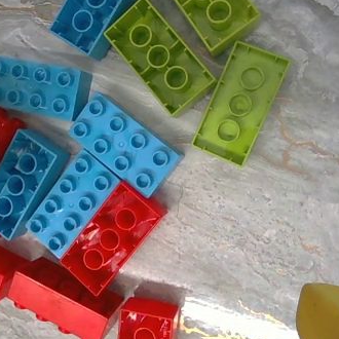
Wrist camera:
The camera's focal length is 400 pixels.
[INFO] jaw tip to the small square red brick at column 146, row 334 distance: 152 mm
